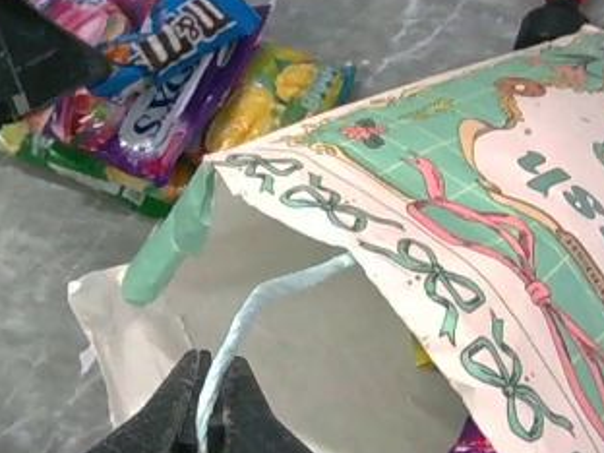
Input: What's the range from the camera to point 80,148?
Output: I'd estimate 46.3 centimeters.
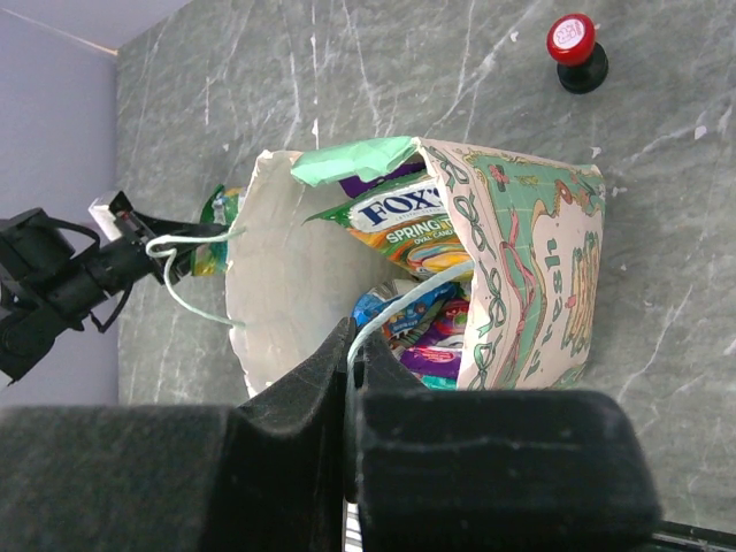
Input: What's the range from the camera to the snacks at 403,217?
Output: I'd estimate 32.9 centimeters.
